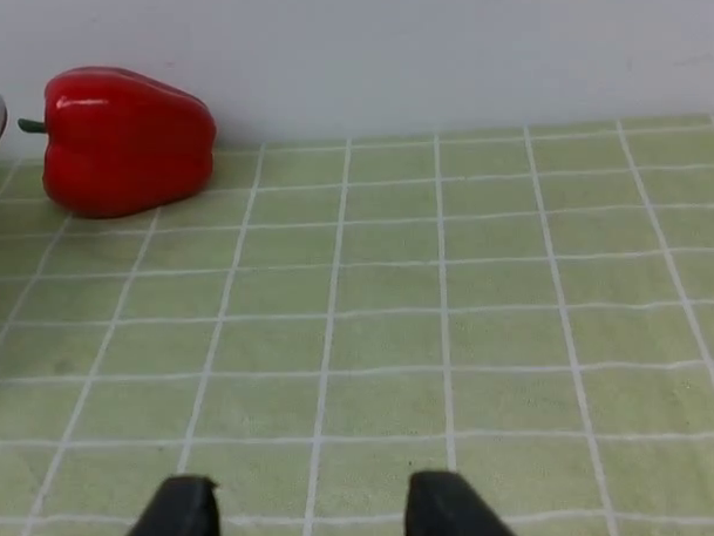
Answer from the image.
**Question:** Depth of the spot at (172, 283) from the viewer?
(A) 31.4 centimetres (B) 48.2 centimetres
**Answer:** B

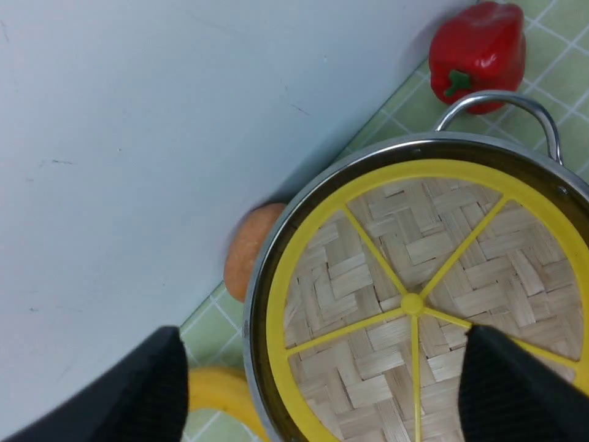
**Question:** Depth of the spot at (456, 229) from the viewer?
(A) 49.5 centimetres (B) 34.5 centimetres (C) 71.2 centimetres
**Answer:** B

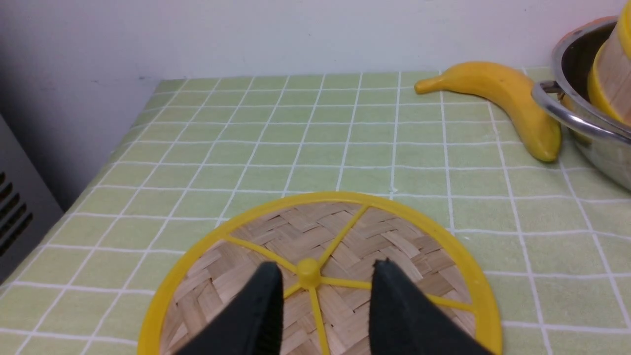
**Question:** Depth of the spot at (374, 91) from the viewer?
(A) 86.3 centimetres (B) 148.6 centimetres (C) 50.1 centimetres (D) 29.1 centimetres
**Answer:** C

